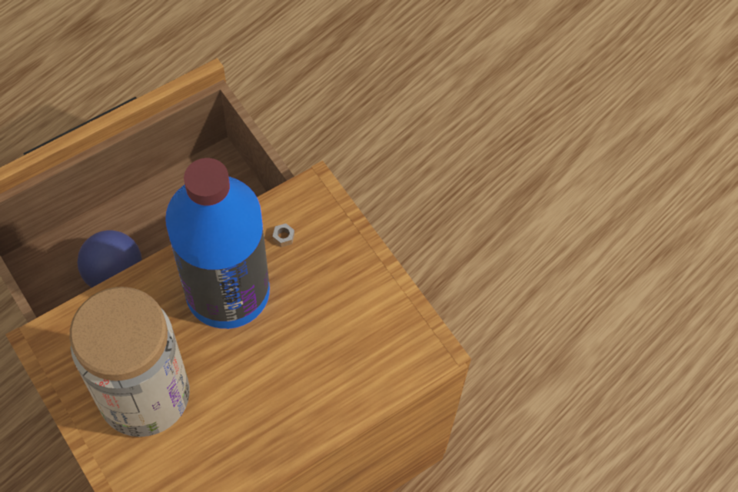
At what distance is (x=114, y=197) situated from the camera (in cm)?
112.4

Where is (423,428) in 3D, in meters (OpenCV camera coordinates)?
(0.046, 0.156, 1.008)

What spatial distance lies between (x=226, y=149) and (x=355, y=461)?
35.4 cm

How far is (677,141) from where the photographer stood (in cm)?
132.6

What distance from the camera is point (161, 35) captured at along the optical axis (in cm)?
137.4

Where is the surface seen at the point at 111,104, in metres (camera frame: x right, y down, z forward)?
(-0.290, -0.159, 1.329)

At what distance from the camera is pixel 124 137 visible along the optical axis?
1060 millimetres

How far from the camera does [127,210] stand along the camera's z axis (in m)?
1.12

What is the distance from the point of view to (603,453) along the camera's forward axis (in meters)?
1.16

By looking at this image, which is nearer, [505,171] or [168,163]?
[168,163]

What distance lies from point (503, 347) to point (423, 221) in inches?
6.49

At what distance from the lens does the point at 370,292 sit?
96.0 centimetres

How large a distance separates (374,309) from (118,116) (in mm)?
297

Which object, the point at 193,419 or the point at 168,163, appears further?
the point at 168,163

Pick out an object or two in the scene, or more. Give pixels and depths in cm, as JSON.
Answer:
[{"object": "nut", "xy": [283, 241], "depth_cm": 96.9}, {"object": "jar", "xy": [130, 360], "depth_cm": 78.8}]

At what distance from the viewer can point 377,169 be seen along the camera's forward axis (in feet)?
4.26

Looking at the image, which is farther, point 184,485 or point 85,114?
point 85,114

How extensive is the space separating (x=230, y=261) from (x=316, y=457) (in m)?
0.17
